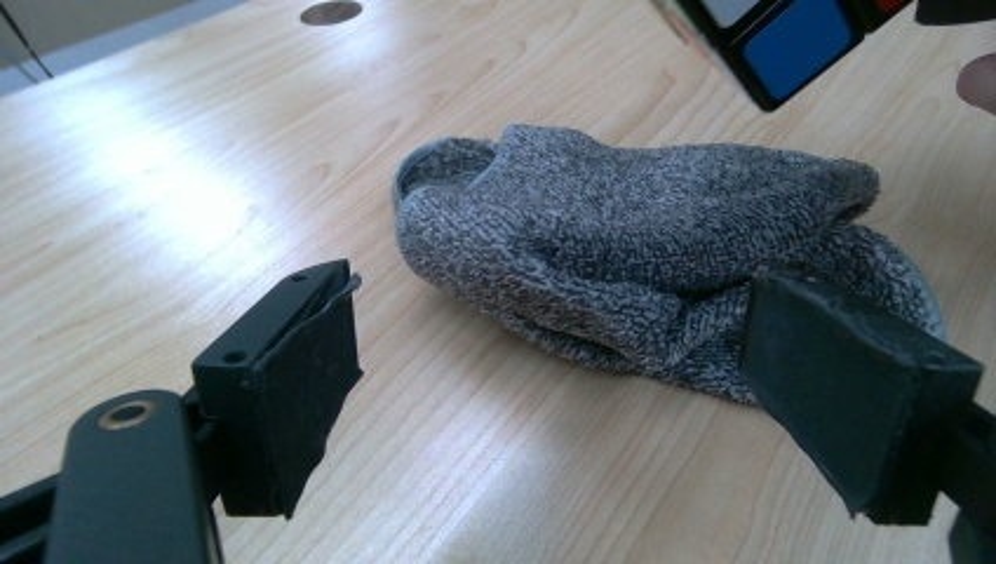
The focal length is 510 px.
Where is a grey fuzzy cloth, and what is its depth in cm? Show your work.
Pixel: (602, 243)
Opposite edges: (399, 242), (928, 290)
Span in the image = √((928 − 399)² + (290 − 242)²) = 531 px
Real span ≈ 16.1 cm
Distance = focal length × real span / span in the image = 510 × 16.1 / 531 = 15.5 cm
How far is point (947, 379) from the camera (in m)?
0.06
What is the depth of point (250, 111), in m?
0.30
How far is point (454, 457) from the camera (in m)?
0.16
